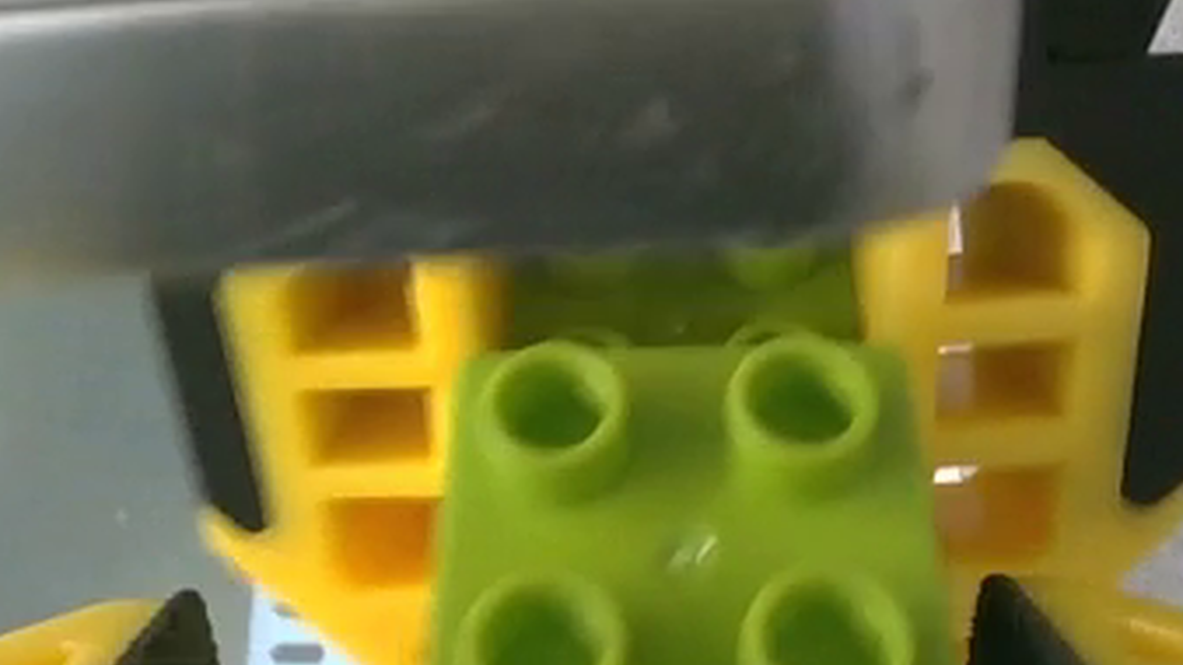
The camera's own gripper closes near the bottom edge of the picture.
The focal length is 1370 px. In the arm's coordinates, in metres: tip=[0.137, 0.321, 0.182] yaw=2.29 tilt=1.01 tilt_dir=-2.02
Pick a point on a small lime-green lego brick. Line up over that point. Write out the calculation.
Small lime-green lego brick: pixel (747, 295)
Where the gripper would land: (590, 655)
Offset right in the picture ≈ 0.010 m
Offset up in the picture ≈ 0.025 m
Picture right, in the arm's axes = (cos(yaw), sin(yaw)) = (cos(2.29), sin(2.29)) = (-0.659, 0.752)
Picture up, in the arm's axes = (-sin(yaw), cos(yaw)) = (-0.752, -0.659)
Move = offset right × picture right + offset up × picture up = 0.010 × (-0.659, 0.752) + 0.025 × (-0.752, -0.659) = (-0.025, -0.009) m
Goal = tip + move = (0.137, 0.321) + (-0.025, -0.009) = (0.112, 0.312) m
Distance to move = √((-0.025)² + (-0.009)²) = 0.027 m
Already lined up (within 0.02 m)? 0.027 ≥ 0.02, so no
